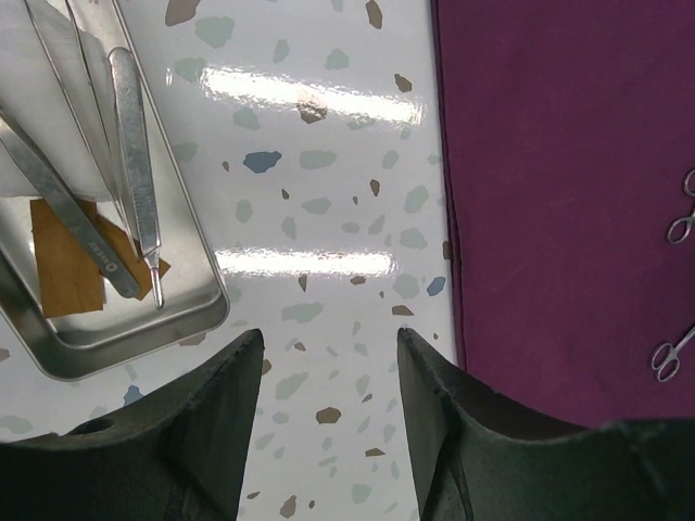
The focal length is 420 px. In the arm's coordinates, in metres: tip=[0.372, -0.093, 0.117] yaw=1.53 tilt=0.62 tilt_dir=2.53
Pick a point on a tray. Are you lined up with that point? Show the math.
Tray: pixel (73, 346)
Spot straight below the gripper: (271, 250)
Error right in the image ≈ -0.104 m
Error up in the image ≈ -0.039 m
Image right, in the arm's axes = (cos(yaw), sin(yaw)) = (cos(1.53), sin(1.53)) = (0.041, 0.999)
Image up, in the arm's axes = (-sin(yaw), cos(yaw)) = (-0.999, 0.041)
Move = error right * image right + error up * image up = -0.104 * (0.041, 0.999) + (-0.039) * (-0.999, 0.041) = (0.035, -0.105) m
Goal = tip + move = (0.372, -0.093) + (0.035, -0.105) = (0.407, -0.198) m
Distance to move = sqrt(0.035^2 + (-0.105)^2) = 0.111 m
Lined up (within 0.02 m)? 0.111 >= 0.02, so no
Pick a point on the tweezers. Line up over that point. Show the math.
Tweezers: pixel (27, 156)
Spot straight below the gripper: (271, 250)
Error right in the image ≈ -0.101 m
Error up in the image ≈ 0.056 m
Image right, in the arm's axes = (cos(yaw), sin(yaw)) = (cos(1.53), sin(1.53)) = (0.041, 0.999)
Image up, in the arm's axes = (-sin(yaw), cos(yaw)) = (-0.999, 0.041)
Move = error right * image right + error up * image up = -0.101 * (0.041, 0.999) + 0.056 * (-0.999, 0.041) = (-0.060, -0.099) m
Goal = tip + move = (0.372, -0.093) + (-0.060, -0.099) = (0.312, -0.192) m
Distance to move = sqrt((-0.060)^2 + (-0.099)^2) = 0.116 m
Lined up before moving (within 0.02 m)? 0.116 >= 0.02, so no
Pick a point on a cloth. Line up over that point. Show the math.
Cloth: pixel (568, 119)
Spot straight below the gripper: (271, 250)
Error right in the image ≈ 0.206 m
Error up in the image ≈ 0.073 m
Image right, in the arm's axes = (cos(yaw), sin(yaw)) = (cos(1.53), sin(1.53)) = (0.041, 0.999)
Image up, in the arm's axes = (-sin(yaw), cos(yaw)) = (-0.999, 0.041)
Move = error right * image right + error up * image up = 0.206 * (0.041, 0.999) + 0.073 * (-0.999, 0.041) = (-0.064, 0.209) m
Goal = tip + move = (0.372, -0.093) + (-0.064, 0.209) = (0.308, 0.116) m
Distance to move = sqrt((-0.064)^2 + 0.209^2) = 0.219 m
Lined up before moving (within 0.02 m)? 0.219 >= 0.02, so no
